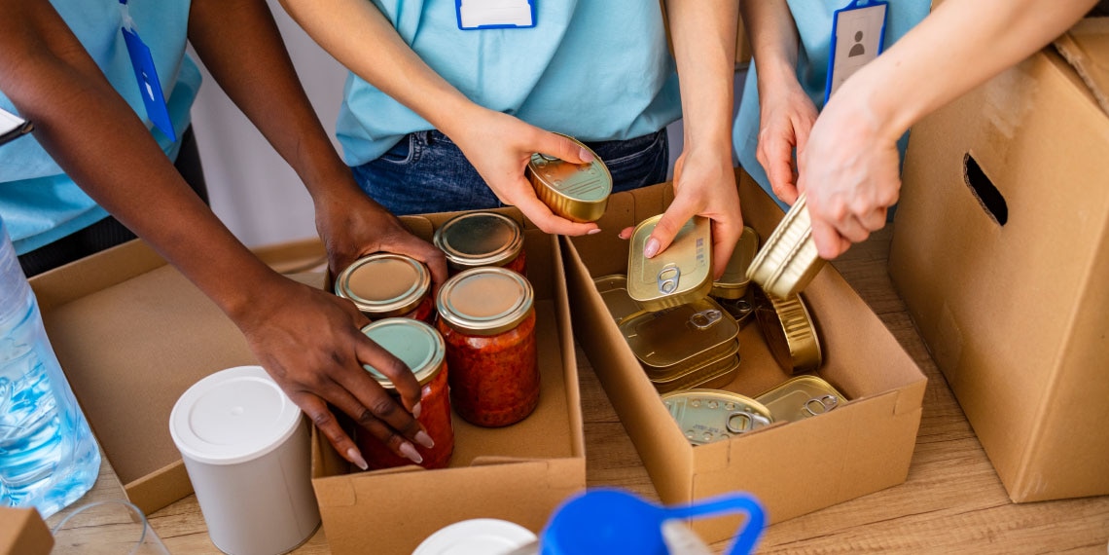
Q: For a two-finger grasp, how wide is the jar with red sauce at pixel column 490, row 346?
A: ~2.8 in.
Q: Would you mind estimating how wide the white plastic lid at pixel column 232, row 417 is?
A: ~3.7 in.
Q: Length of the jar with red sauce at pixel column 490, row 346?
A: ~5.1 in.
